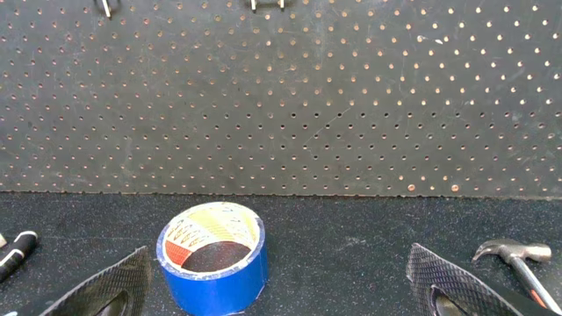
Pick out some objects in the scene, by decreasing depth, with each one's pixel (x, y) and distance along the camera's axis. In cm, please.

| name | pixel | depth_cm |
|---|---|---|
| claw hammer | [514, 253] | 25.9 |
| blue tape roll | [230, 290] | 22.1 |

